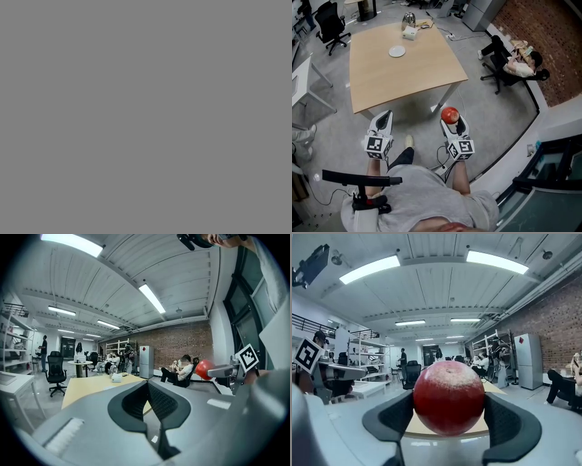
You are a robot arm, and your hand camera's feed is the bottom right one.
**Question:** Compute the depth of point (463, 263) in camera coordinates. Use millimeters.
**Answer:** 1166 millimeters

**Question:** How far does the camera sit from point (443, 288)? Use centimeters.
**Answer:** 211.4 centimeters

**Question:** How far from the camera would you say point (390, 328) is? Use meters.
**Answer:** 4.608 meters

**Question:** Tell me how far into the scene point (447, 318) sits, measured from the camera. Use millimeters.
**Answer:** 3909 millimeters

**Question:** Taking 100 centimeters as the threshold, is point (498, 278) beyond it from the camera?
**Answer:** yes

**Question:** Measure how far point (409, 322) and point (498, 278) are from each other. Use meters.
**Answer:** 3.052 meters

